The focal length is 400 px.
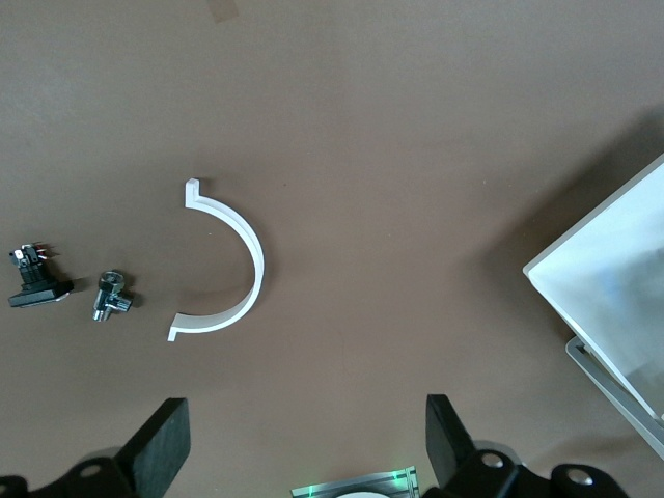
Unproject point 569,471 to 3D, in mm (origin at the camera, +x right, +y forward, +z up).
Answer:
(58, 98, -54)

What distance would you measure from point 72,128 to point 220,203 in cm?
15.7

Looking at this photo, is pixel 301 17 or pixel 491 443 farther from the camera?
pixel 491 443

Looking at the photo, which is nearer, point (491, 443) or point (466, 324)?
point (466, 324)

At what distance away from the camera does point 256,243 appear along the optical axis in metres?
0.443

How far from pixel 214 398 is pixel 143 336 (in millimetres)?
126

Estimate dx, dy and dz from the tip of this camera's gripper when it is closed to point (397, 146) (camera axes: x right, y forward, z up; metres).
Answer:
(0.075, 0.254, 0.173)

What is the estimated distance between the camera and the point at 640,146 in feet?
1.428

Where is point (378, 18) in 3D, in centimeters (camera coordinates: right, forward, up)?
(4.0, 36.9, 21.8)

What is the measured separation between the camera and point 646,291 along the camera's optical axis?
43.5 centimetres

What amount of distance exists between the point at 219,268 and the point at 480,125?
0.323m

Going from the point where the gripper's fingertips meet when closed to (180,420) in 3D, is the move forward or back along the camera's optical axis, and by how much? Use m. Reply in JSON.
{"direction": "back", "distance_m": 0.021}

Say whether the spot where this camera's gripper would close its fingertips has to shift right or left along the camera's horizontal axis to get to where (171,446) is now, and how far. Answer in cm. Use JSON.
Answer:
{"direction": "left", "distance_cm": 4.5}

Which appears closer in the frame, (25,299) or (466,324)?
(25,299)

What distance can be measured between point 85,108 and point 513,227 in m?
0.466

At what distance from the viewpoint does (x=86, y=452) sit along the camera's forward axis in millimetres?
555

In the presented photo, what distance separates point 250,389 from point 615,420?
542 mm

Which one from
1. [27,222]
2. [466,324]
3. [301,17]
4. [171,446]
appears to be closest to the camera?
[171,446]

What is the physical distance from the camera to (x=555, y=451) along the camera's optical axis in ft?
2.029

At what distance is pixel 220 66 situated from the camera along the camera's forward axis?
377 mm

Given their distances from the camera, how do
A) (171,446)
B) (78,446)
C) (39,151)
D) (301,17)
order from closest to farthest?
(171,446) → (301,17) → (39,151) → (78,446)

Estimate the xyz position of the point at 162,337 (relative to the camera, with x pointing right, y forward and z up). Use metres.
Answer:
(-0.212, 0.491, -0.103)

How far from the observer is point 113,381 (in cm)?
51.1

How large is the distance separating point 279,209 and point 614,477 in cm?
69.4

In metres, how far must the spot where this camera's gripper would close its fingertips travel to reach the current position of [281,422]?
0.435

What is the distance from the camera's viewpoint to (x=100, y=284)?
0.444 meters

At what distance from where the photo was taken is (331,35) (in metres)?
0.373
